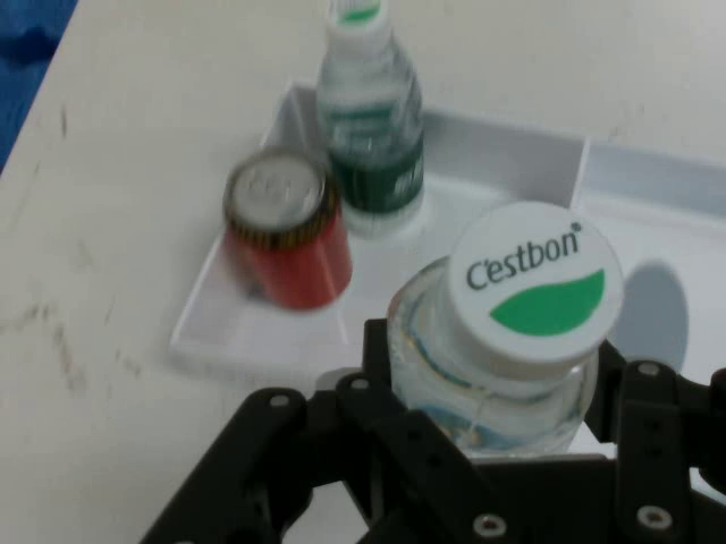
[request] Any idea how wide the red can is? Answer in a sentence.
[reply] To fit around the red can, the fingers should spread 5.9 centimetres.
[request] What depth does the camera see the red can at? Answer in a sentence.
[reply] The red can is at a depth of 36.1 centimetres.
